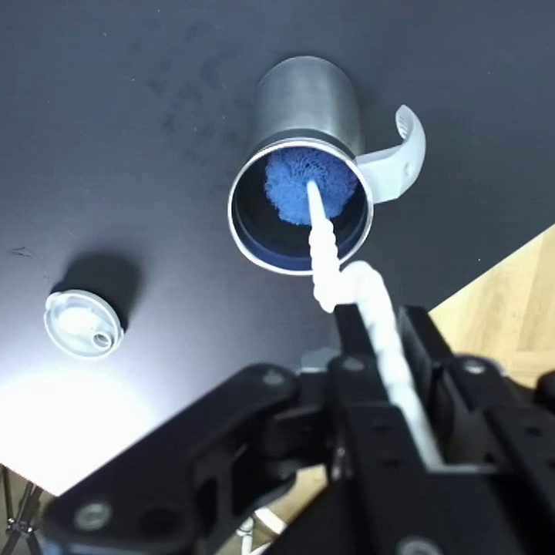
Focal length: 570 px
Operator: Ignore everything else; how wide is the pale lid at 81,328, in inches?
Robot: 3.7 in
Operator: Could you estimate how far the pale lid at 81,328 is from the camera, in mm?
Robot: 647 mm
